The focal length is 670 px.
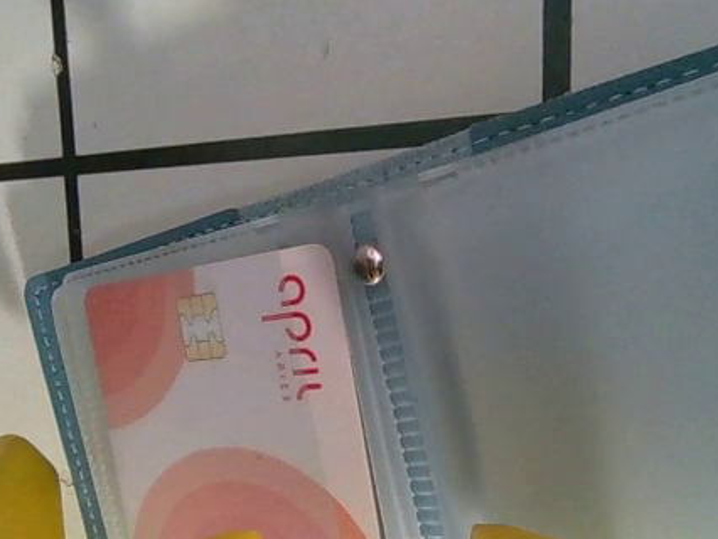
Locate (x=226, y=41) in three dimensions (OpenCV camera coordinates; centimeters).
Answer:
(-2.4, -4.1, 12.1)

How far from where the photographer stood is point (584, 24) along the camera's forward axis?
0.310ft

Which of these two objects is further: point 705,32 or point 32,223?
point 32,223

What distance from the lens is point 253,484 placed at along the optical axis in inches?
4.37

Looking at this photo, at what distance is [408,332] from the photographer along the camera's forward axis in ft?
0.357

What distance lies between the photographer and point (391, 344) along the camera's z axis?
11.0 cm

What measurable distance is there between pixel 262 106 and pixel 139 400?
0.187 ft

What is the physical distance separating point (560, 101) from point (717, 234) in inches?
1.10

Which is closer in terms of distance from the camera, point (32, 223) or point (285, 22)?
point (285, 22)

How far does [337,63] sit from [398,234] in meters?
0.030

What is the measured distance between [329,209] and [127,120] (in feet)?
0.162

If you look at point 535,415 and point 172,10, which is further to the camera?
point 172,10

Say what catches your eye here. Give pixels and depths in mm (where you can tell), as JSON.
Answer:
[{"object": "frosted clear sleeve", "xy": [654, 310]}, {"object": "thin whitish-pink plastic tucked card", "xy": [233, 445], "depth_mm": 112}]

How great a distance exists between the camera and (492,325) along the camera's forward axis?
4.05 inches

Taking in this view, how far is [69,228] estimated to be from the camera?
0.468 ft

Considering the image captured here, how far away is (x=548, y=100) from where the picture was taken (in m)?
0.097

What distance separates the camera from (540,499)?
10.1 centimetres

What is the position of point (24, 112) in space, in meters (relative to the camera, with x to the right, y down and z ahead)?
(-0.073, -0.034, 0.146)
